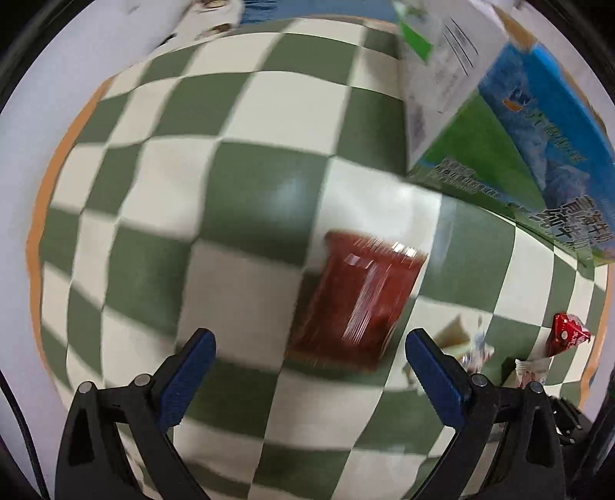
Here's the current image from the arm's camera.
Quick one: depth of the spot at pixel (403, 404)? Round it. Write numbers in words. fourteen centimetres
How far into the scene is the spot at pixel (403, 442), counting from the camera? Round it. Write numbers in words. fifteen centimetres
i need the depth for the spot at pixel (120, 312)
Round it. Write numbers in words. sixteen centimetres
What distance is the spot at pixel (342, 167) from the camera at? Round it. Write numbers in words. fourteen centimetres
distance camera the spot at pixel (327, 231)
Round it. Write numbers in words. fourteen centimetres
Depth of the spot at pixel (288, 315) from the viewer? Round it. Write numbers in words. fifteen centimetres
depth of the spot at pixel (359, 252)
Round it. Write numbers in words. fourteen centimetres
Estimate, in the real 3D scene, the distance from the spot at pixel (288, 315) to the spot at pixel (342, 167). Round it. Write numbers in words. ten centimetres
